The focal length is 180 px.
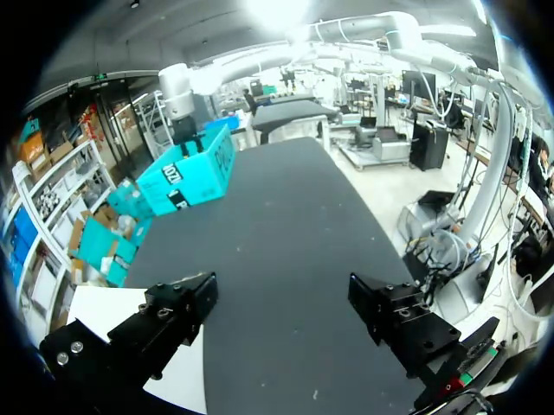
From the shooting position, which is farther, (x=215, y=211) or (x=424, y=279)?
(x=424, y=279)

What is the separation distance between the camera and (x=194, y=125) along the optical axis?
54.1 centimetres

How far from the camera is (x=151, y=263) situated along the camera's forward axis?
0.39m

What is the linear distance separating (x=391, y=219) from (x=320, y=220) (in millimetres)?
1167

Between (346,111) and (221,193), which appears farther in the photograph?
(346,111)

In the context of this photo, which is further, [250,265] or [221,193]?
[221,193]

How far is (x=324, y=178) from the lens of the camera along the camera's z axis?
0.53m

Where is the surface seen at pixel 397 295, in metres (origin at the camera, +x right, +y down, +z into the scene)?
(0.053, 0.038, 0.066)

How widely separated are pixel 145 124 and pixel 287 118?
11.084 feet

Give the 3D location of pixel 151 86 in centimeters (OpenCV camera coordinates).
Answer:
(-314.5, -301.3, 272.5)

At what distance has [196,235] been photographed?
0.44m

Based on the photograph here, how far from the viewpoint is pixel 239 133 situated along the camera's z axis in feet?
4.69

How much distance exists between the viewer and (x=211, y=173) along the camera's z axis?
49.8 cm

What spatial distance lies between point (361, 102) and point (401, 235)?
11.315 ft

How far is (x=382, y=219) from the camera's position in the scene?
4.240ft

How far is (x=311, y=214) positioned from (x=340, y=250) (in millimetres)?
120

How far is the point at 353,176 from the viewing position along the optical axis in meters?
1.79

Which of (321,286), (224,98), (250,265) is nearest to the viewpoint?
(321,286)

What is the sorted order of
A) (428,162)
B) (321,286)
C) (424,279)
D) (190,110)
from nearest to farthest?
(321,286) < (190,110) < (424,279) < (428,162)

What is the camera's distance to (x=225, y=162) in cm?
62.2

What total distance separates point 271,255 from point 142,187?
488mm

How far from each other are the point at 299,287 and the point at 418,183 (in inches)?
75.28

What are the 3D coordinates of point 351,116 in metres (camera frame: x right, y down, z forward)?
(1.200, -1.662, 2.688)
